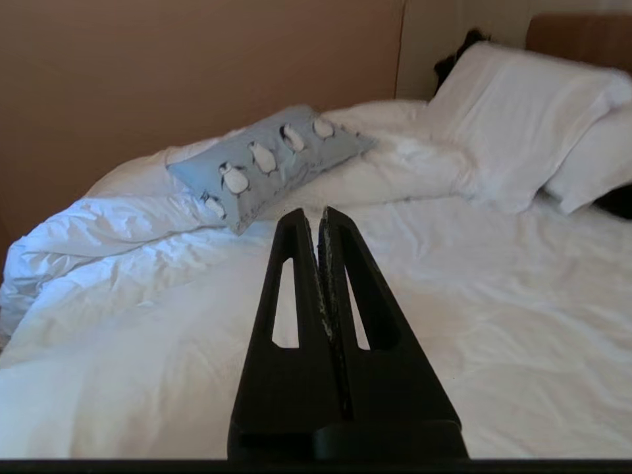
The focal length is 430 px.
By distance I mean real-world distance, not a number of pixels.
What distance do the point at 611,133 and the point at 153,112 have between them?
2049 mm

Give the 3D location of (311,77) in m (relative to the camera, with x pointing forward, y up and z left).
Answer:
(2.433, 0.912, 0.033)

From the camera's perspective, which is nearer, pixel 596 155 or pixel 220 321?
pixel 220 321

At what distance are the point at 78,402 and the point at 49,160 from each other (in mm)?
2157

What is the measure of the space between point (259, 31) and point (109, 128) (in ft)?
3.175

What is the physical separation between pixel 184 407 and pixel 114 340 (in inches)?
6.45

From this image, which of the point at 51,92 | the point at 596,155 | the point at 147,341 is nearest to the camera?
the point at 147,341

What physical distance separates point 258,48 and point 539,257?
182.3cm

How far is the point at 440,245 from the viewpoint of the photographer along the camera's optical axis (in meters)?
1.166

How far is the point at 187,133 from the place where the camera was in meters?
2.385

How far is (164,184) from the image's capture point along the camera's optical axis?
1391mm

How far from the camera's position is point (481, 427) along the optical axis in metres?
0.677

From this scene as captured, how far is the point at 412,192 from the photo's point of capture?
4.578 ft

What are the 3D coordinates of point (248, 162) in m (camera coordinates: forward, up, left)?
(1.261, 0.221, 0.204)

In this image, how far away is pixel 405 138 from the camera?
1.456 m

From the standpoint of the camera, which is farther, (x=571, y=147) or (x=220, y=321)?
(x=571, y=147)

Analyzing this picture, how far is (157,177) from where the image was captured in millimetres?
1434

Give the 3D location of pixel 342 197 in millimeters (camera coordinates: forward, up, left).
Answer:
(1365, 124, -82)

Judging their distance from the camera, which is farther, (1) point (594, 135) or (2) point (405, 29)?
(2) point (405, 29)

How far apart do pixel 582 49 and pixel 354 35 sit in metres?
1.125

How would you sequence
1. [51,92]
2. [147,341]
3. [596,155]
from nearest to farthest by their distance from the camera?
1. [147,341]
2. [596,155]
3. [51,92]

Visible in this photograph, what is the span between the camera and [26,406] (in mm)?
523

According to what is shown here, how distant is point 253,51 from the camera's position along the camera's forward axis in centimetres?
227.6
